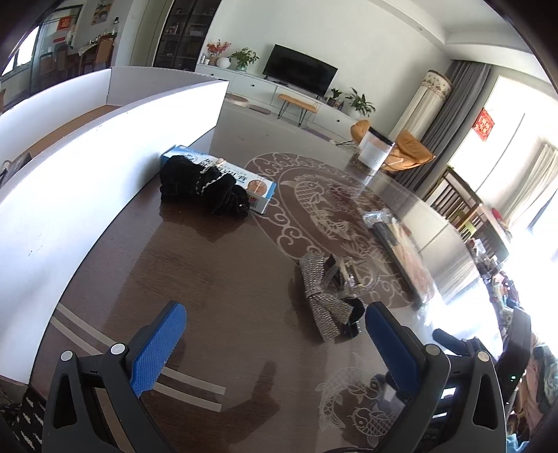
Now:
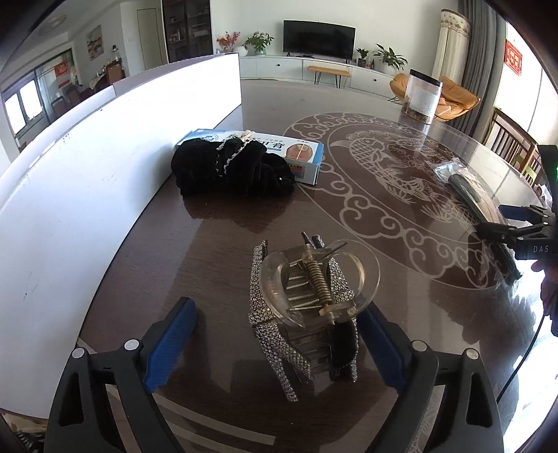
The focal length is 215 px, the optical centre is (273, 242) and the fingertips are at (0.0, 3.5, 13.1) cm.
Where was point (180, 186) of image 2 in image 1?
[162, 192]
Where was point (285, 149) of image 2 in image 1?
[247, 182]
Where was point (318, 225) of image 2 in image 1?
[260, 244]
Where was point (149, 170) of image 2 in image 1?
[139, 171]
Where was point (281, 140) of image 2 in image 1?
[245, 173]
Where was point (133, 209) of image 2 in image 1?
[121, 202]
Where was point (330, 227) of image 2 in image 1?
[269, 247]
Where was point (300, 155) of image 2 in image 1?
[257, 189]
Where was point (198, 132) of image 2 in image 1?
[181, 148]
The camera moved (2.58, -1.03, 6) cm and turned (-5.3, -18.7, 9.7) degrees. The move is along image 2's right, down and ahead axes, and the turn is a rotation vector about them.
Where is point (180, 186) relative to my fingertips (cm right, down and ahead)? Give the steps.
Same point in image 1: (162, 192)
Lens distortion: too large to triangulate
Depth: about 17.6 cm
Right of the camera: about -8.3 cm
Down from the camera: about -5.0 cm
Offset = (right, down, depth) - fingertips = (-8.3, -5.0, 17.6) - (0.0, 3.5, 13.1) = (-8.3, -8.5, 4.5) cm
If I closed now, would that point be between the fingertips? no
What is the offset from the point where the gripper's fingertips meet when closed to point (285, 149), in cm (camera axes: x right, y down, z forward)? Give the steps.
Same point in image 1: (247, 182)
Lens distortion: too large to triangulate
Depth: about 19.1 cm
Right of the camera: about 1.2 cm
Down from the camera: about -8.8 cm
Offset = (right, down, depth) - fingertips = (1.2, -8.8, 19.1) - (0.0, 3.5, 13.1) = (1.2, -12.3, 6.0) cm
If I closed now, would that point be between the fingertips? no
